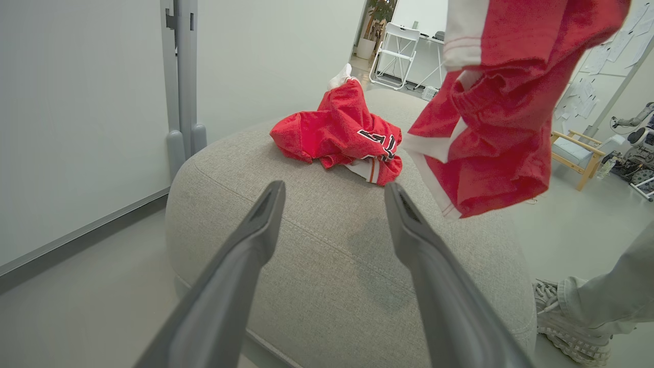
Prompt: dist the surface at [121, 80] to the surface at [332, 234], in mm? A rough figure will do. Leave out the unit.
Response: 494

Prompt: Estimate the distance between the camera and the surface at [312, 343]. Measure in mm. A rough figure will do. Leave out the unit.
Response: 316

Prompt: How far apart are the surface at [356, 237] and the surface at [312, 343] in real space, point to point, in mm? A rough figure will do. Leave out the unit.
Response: 153

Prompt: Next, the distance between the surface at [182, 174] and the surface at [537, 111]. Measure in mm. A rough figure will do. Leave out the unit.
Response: 419

